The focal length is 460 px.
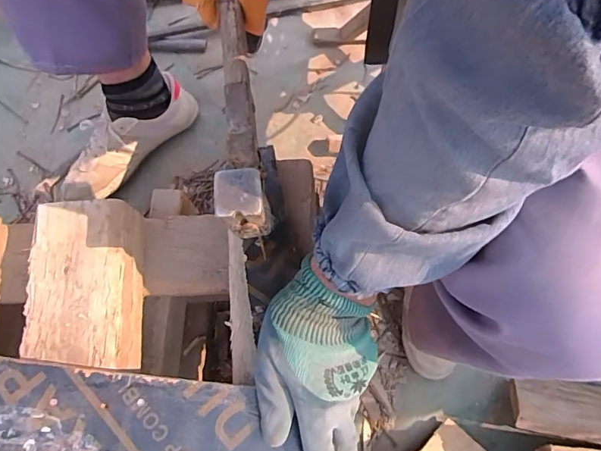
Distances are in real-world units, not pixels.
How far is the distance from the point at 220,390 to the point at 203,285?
0.148 metres

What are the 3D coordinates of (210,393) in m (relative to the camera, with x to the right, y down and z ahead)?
(-0.073, 0.135, 0.367)

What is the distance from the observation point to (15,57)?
2.499ft

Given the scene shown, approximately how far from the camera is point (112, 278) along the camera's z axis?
1.371 feet

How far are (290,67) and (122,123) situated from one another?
0.307m

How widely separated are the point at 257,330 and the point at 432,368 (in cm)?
36.7

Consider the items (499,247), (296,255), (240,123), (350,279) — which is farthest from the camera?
(296,255)

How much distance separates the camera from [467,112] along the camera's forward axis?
0.203m

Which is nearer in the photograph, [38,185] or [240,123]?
[240,123]

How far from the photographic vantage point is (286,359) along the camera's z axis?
340mm

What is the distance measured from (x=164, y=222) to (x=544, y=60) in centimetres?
41.8

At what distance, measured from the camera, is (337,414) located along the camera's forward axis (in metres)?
0.351

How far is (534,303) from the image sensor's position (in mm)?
256

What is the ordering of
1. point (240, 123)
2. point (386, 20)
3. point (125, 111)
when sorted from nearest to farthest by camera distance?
1. point (240, 123)
2. point (386, 20)
3. point (125, 111)

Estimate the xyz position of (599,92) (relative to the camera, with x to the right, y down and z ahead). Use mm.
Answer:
(103, -46, 160)

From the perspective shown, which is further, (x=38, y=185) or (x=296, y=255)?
(x=38, y=185)

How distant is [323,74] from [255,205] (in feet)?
1.875

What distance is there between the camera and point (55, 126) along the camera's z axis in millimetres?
752

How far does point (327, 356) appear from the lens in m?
0.348

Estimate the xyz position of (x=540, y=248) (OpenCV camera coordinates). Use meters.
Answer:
(0.133, 0.013, 0.256)

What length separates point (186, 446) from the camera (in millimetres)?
354

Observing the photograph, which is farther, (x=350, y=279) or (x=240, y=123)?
(x=240, y=123)

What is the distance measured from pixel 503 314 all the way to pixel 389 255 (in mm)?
74
